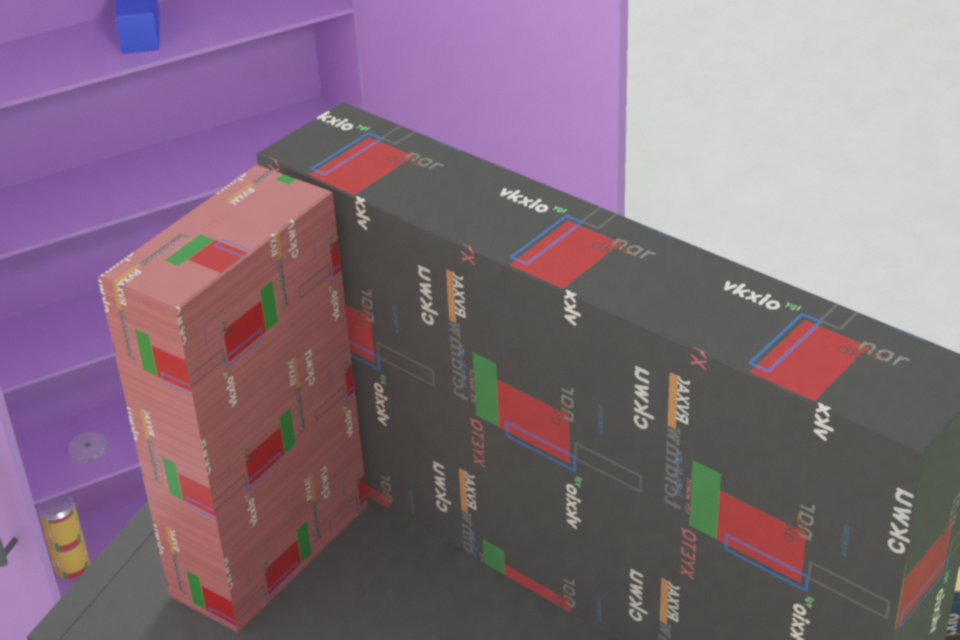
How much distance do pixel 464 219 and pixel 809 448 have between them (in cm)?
16.4

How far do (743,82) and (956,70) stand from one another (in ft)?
1.525

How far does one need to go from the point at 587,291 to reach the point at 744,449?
0.080m

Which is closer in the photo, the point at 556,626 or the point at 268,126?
the point at 556,626

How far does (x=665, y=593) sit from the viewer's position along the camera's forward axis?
2.117ft

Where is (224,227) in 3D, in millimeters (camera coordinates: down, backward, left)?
(-36, -630, 98)

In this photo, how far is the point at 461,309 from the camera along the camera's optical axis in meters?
0.639

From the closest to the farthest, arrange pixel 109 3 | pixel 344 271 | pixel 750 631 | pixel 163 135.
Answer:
pixel 750 631 → pixel 344 271 → pixel 109 3 → pixel 163 135

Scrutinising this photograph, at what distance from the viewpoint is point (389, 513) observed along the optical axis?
749 millimetres

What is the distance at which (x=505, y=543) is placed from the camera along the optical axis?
0.702 meters

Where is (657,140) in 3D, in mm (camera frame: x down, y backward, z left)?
(-371, -3379, -366)

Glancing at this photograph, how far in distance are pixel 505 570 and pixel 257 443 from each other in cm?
12.8

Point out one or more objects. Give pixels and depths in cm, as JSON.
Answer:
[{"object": "box", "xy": [240, 390], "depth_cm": 63.9}]

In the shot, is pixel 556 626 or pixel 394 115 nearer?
pixel 556 626

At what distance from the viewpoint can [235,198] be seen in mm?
646

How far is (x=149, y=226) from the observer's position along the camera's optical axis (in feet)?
7.619

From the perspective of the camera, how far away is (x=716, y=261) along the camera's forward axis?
0.604 metres

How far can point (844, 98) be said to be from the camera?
3.484 metres
